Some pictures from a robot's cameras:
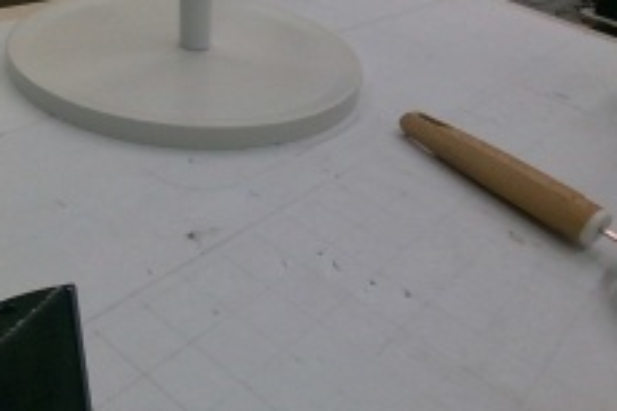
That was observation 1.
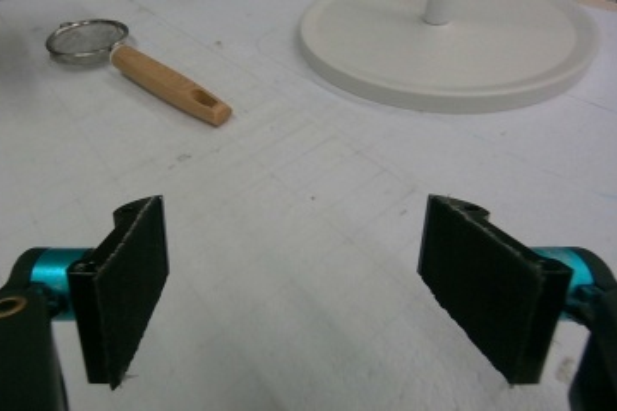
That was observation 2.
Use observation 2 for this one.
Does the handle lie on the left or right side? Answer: left
